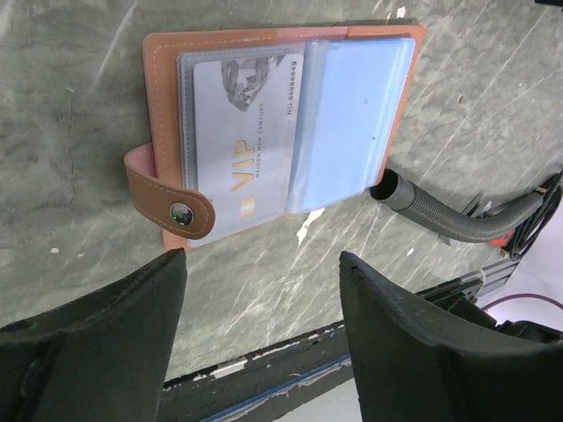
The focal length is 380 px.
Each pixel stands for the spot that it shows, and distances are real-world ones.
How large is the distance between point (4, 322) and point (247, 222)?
118 mm

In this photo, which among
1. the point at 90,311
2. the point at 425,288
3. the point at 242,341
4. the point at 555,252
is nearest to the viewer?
the point at 90,311

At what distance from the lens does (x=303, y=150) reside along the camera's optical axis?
20.3 centimetres

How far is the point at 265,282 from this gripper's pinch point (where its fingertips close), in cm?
11.8

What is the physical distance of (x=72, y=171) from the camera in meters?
0.145

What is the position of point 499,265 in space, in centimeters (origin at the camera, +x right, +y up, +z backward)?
(38.1, -9.5, -66.3)

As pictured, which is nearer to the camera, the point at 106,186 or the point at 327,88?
the point at 106,186

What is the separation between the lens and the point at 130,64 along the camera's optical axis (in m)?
0.138

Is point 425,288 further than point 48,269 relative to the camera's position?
Yes

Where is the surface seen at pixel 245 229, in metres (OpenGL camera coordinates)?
(-0.021, -0.011, -0.223)

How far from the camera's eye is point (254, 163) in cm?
18.5

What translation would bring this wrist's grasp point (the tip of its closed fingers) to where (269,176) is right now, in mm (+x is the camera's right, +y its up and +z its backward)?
(2, 36, -47)

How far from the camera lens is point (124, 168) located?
6.19 inches

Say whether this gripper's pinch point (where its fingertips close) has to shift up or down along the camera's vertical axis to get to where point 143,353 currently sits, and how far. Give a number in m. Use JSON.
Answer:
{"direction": "down", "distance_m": 0.021}

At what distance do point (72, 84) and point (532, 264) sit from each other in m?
0.836

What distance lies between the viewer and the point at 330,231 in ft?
0.912

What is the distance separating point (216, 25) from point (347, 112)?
8.6cm

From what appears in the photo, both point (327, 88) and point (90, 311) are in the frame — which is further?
point (327, 88)

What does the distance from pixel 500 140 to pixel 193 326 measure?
34.0 centimetres

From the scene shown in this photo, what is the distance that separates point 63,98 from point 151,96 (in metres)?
0.030

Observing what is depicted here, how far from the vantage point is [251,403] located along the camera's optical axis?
33.9 centimetres

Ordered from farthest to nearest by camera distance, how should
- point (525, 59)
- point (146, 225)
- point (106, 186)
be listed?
point (525, 59)
point (146, 225)
point (106, 186)

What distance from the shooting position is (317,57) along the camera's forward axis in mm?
176

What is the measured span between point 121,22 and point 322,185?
134mm

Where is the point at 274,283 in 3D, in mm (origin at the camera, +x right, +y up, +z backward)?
(-5, -51, -269)

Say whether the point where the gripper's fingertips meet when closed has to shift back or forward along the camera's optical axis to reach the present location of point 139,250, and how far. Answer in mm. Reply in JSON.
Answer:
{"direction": "forward", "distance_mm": 34}

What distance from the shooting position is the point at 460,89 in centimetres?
28.5
